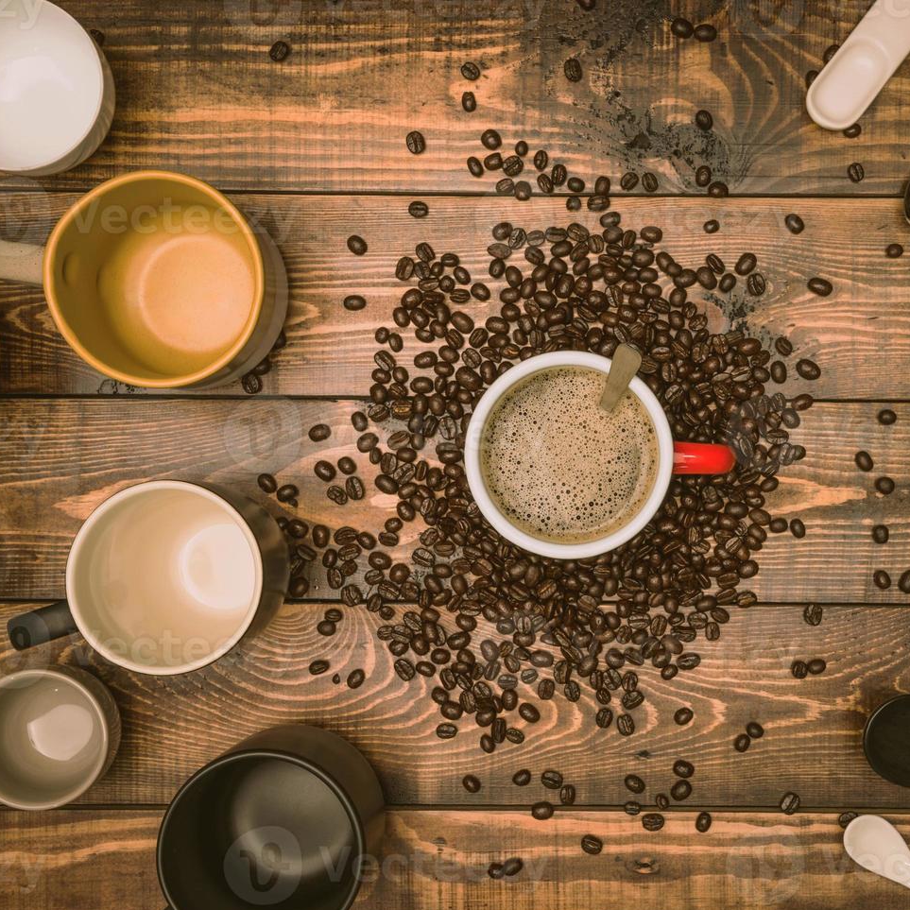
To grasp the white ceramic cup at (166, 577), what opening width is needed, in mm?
88 millimeters
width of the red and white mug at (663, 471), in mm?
86 millimeters
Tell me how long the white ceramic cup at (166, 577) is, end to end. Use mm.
132 millimeters
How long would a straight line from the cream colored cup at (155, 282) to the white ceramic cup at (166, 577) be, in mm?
138 millimeters
